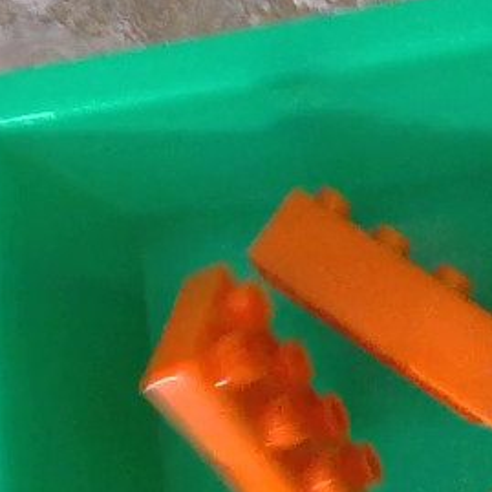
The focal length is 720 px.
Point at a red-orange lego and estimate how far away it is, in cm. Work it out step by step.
Pixel: (416, 319)
Edge pixels: (368, 350), (421, 270)
Size in pixels = √((421 − 368)² + (350 − 270)²) = 96 px
True size ≈ 2.0 cm
Distance from the camera = focal length × true size ÷ size in pixels = 720 × 2.0 ÷ 96 = 15.0 cm
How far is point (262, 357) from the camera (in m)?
0.133
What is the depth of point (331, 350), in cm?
18.4
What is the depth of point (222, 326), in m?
0.133
